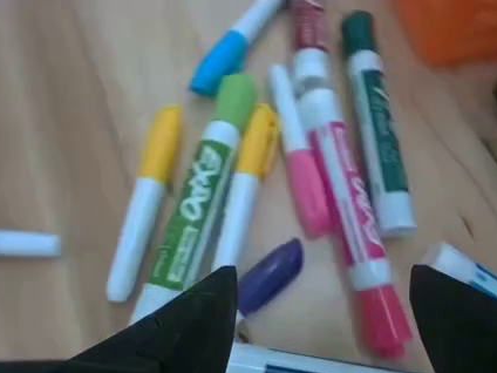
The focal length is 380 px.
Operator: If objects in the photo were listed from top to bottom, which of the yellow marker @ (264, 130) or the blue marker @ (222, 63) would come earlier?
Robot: the blue marker
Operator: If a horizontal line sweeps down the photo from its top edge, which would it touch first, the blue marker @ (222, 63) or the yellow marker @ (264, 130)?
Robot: the blue marker
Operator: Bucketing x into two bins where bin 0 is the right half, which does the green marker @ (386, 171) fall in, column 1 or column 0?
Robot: column 0
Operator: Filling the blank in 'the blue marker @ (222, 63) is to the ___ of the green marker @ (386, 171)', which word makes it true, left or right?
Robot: left
